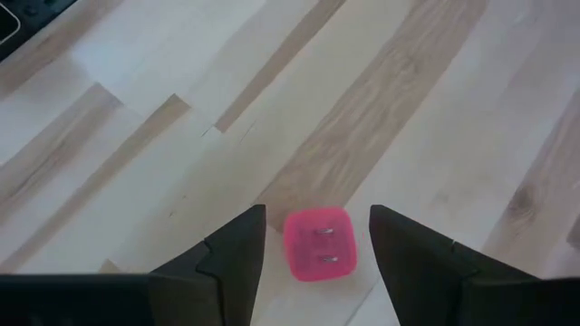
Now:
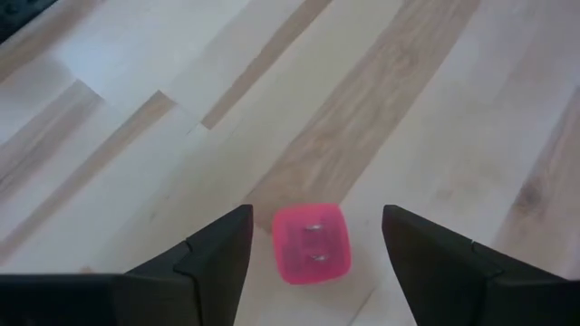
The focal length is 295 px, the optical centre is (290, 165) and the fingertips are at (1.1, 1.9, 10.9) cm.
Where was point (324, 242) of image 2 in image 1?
[331, 243]
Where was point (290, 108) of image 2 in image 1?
[300, 112]
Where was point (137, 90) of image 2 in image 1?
[153, 93]
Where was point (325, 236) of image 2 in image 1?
[332, 237]
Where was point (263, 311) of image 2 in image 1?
[273, 304]
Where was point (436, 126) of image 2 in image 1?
[438, 131]
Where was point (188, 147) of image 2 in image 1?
[202, 149]
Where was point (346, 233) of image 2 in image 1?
[352, 234]
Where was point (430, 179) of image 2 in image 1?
[429, 184]
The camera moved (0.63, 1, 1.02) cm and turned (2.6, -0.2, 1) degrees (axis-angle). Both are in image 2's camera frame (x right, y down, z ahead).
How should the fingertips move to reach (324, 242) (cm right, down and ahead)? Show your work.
Match in image 1: (331, 243)
Lens distortion: small
Corrected for the turn = (331, 243) rotated by (-2.6, 0.2, -1) degrees = (334, 257)
Parallax in y = 257 − 242 = 15 px
Pixels from centre = 257 − 165 = 92 px
Depth = (focal length × move down − pixels from centre × move ahead) / parallax = (295 × 1 − 92 × 1.02) / 15 = (295 − 93.84) / 15 = 201.16 / 15 = 13.4 cm
Right of the camera = (x − centre x) × depth / focal length = (324 − 290) × 13.4 / 295 = 1.5 cm
Down from the camera = (y − centre y) × depth / focal length = (242 − 165) × 13.4 / 295 = 3.5 cm
From the fingertips = (right, down, depth) − fingertips = (1.5, 3.5, 13.4) − (1.1, 1.9, 10.9) = (0.4, 1.6, 2.5) cm
Would closing now pinch that exact spot? no
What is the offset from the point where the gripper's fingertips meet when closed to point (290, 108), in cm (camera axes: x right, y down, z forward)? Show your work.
Match in image 1: (300, 112)
Lens distortion: small
Corrected for the turn = (300, 112) rotated by (-2.6, 0.2, -1) degrees = (300, 126)
Parallax in y = 126 − 108 = 18 px
Pixels from centre = 126 − 165 = -39 px
Depth = (focal length × move down − pixels from centre × move ahead) / parallax = (295 × 1 − (-39) × 1.02) / 18 = (295 − (-39.78)) / 18 = 334.78 / 18 = 18.6 cm
Right of the camera = (x − centre x) × depth / focal length = (290 − 290) × 18.6 / 295 = 0.0 cm
Down from the camera = (y − centre y) × depth / focal length = (108 − 165) × 18.6 / 295 = -3.6 cm
From the fingertips = (right, down, depth) − fingertips = (0.0, -3.6, 18.6) − (1.1, 1.9, 10.9) = (-1.1, -5.5, 7.7) cm
Would closing now pinch that exact spot? no
